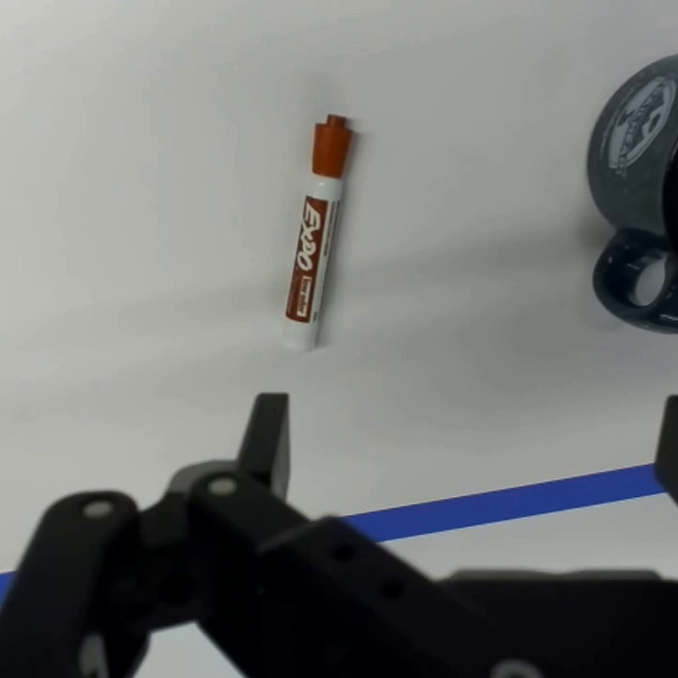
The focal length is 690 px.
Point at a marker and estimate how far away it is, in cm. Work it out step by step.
Location: (331, 135)
Edge pixels: (298, 348), (336, 116)
Size in pixels = sqrt((336 - 298)^2 + (348 - 116)^2) = 235 px
True size ≈ 12.2 cm
Distance from the camera = focal length * true size / size in pixels = 690 * 12.2 / 235 = 35.8 cm
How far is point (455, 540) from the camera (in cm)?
43.4
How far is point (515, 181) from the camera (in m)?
0.354
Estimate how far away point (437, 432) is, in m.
0.405
